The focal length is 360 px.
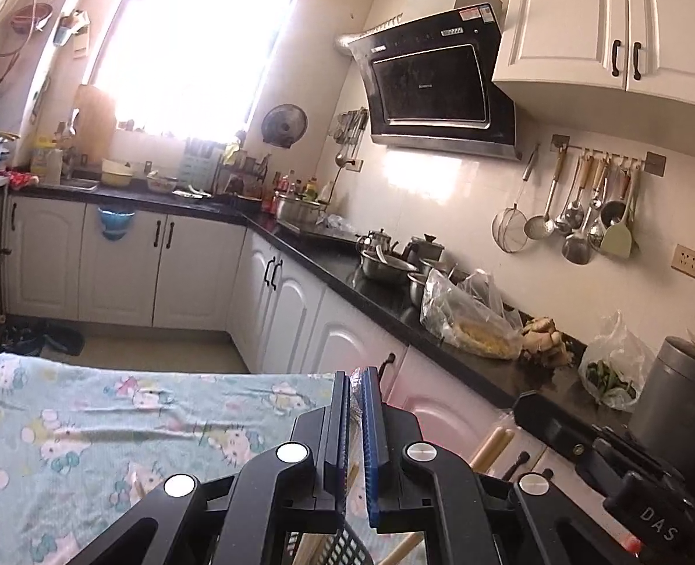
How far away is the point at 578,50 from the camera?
0.68 meters

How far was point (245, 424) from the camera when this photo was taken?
0.56 meters

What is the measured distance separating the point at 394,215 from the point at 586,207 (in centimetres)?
94.4

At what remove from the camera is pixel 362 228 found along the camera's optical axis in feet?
6.26

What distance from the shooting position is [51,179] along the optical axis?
51.47 inches

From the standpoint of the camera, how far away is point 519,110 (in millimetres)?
1073

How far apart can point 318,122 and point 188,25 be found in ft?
3.72

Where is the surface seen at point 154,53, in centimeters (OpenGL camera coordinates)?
(-117.0, 141.1, -163.1)

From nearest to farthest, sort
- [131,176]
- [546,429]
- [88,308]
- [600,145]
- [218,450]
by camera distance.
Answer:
[546,429]
[218,450]
[600,145]
[88,308]
[131,176]

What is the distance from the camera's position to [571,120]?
94.6 cm

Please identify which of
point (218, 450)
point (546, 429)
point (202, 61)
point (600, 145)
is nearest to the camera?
point (546, 429)

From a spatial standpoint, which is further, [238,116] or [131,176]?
[238,116]

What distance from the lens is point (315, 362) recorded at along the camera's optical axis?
3.667 ft

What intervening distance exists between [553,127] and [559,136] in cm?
4.7

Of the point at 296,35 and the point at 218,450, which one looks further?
the point at 296,35

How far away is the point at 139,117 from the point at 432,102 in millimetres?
1645

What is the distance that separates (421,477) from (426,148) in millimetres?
1668

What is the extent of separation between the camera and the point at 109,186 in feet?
4.98

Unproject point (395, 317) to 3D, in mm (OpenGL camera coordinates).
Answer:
(109, -79, -807)

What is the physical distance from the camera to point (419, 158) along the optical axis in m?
1.61

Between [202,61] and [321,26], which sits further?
[321,26]

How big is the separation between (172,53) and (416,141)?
1.60 meters

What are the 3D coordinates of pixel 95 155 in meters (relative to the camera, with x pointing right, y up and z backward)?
(-1.409, 0.734, -1.564)
